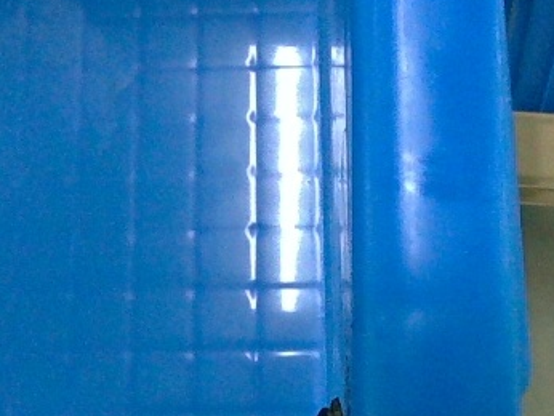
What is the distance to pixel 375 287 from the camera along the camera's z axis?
0.067m

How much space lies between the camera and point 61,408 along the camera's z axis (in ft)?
0.674

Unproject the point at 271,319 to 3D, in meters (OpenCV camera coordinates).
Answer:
(-0.002, 0.042, 0.237)

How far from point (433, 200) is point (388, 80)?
0.050 ft

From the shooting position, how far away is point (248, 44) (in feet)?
0.826

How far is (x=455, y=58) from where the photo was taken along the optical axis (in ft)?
0.242

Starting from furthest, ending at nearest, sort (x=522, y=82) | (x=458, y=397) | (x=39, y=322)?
(x=522, y=82)
(x=39, y=322)
(x=458, y=397)

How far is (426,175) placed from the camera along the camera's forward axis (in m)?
0.070

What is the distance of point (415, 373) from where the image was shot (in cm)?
6.4

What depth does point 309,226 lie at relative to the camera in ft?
0.843

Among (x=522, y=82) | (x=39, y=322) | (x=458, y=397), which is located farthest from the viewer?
(x=522, y=82)

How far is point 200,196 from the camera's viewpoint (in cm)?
23.9

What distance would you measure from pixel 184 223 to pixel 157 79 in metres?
0.054

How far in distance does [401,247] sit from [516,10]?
608mm

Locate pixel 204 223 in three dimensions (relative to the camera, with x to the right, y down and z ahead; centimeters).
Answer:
(-2.6, 0.6, 23.8)

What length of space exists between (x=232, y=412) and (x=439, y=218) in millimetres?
174

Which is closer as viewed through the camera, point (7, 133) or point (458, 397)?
point (458, 397)

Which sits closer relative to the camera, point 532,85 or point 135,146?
point 135,146

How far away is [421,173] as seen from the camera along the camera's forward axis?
0.229 feet

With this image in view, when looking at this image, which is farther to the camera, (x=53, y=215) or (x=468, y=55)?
(x=53, y=215)

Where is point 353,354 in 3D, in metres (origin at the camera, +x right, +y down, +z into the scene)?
(0.008, 0.016, 0.067)

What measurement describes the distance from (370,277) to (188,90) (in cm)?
18.9
